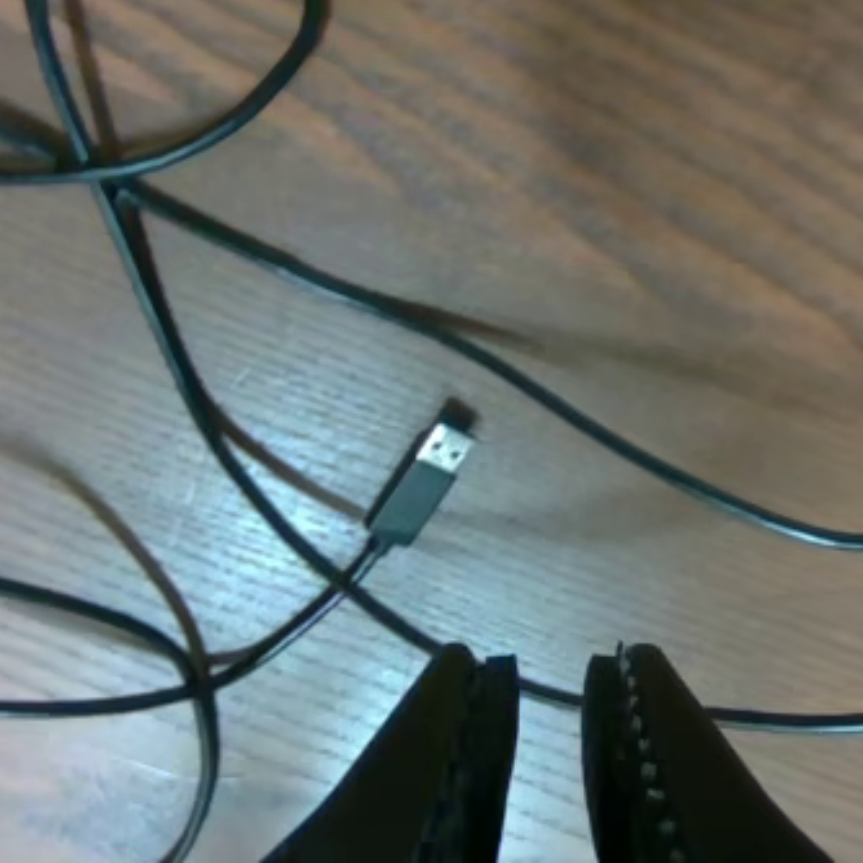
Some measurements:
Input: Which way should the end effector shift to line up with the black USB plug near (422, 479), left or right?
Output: left
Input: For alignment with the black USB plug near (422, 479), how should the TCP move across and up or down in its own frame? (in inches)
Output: left: 1.4 in; down: 2.1 in
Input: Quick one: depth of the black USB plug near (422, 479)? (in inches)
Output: 9.3 in
